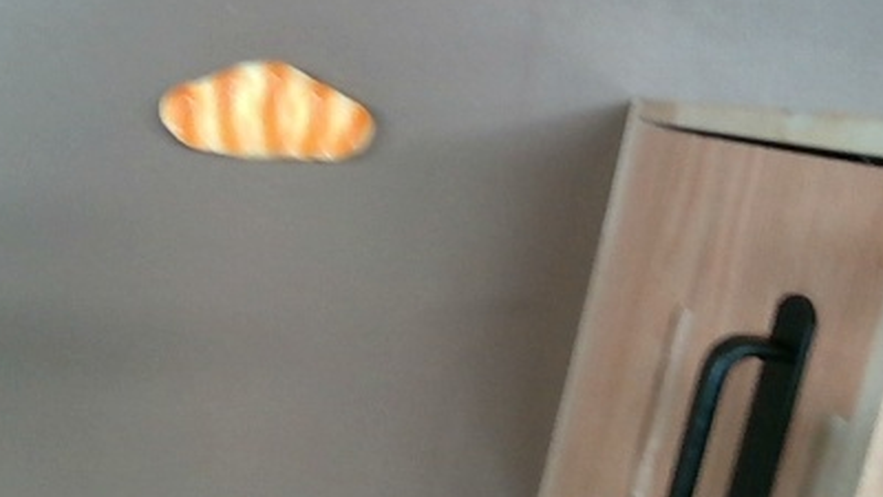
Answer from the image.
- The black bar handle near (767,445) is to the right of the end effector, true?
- Yes
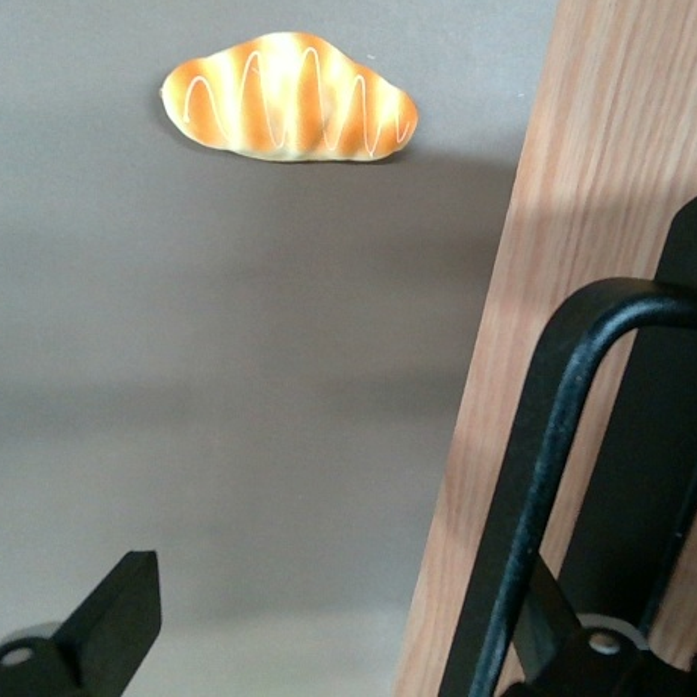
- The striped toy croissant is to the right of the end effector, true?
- No
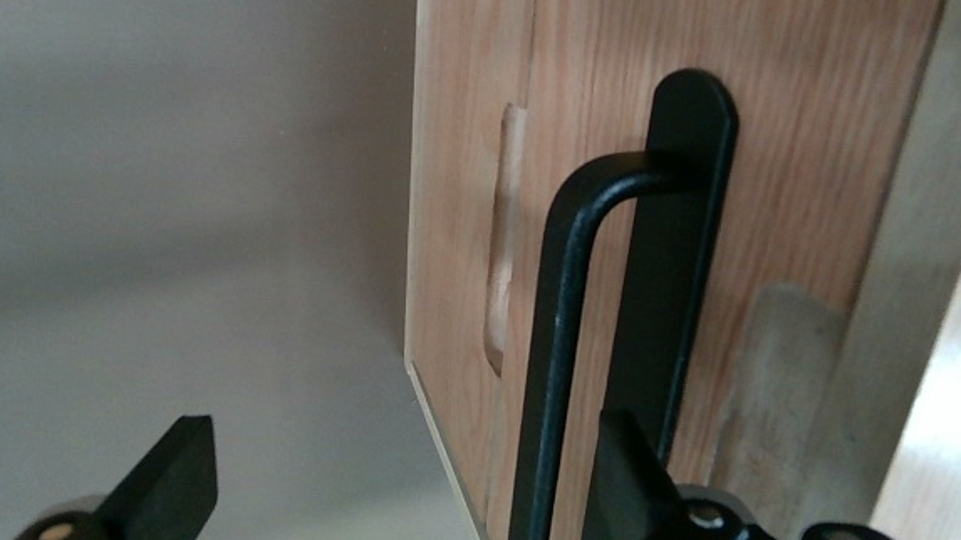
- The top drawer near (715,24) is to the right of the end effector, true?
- Yes
